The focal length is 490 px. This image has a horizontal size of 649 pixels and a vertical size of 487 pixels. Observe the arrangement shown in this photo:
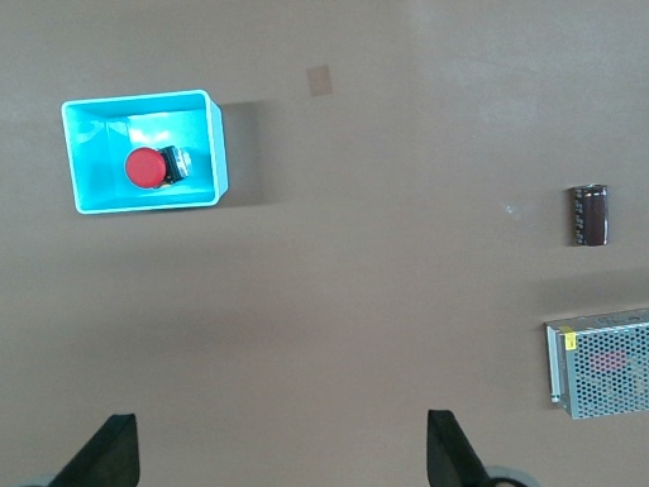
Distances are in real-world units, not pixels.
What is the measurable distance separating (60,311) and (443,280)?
447 mm

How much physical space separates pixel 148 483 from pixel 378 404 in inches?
12.07

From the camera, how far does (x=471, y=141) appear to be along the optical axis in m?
0.519

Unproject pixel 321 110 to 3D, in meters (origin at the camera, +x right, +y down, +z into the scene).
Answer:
(-0.003, -0.141, 0.519)

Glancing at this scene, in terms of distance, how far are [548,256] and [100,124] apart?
1.659 ft

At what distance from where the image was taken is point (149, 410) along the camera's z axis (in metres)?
0.590

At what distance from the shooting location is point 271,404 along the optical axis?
1.910 ft

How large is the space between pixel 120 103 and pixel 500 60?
1.256 ft

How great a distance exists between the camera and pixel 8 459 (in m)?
0.611

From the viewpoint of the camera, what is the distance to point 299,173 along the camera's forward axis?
20.95 inches

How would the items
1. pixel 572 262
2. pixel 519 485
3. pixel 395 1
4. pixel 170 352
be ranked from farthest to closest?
pixel 170 352, pixel 572 262, pixel 395 1, pixel 519 485

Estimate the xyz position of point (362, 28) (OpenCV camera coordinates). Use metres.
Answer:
(0.039, -0.222, 0.502)

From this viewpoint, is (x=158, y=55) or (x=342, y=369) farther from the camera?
(x=342, y=369)

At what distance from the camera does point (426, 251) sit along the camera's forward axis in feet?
1.777

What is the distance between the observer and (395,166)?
527 millimetres

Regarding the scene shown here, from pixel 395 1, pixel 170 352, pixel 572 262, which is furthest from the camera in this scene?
pixel 170 352

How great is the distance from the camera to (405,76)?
50.9cm

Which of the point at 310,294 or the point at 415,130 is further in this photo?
the point at 310,294

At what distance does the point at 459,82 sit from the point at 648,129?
20.2 centimetres

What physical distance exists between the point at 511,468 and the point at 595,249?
275 millimetres

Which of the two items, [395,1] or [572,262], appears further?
[572,262]

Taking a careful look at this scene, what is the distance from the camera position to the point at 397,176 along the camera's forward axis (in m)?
0.528

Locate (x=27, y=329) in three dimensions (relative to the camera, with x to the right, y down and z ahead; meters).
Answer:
(-0.356, 0.103, 0.578)
